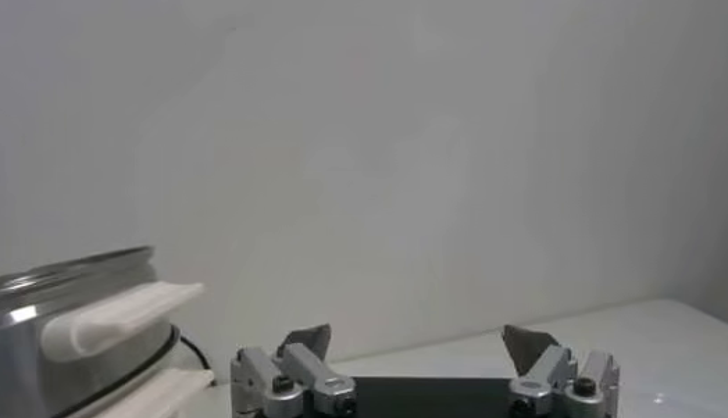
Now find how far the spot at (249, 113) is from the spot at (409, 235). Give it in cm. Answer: 26.3
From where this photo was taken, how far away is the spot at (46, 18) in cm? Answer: 64.4
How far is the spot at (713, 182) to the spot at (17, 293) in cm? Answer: 70.4
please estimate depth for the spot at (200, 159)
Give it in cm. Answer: 63.3
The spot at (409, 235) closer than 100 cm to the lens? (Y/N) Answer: Y
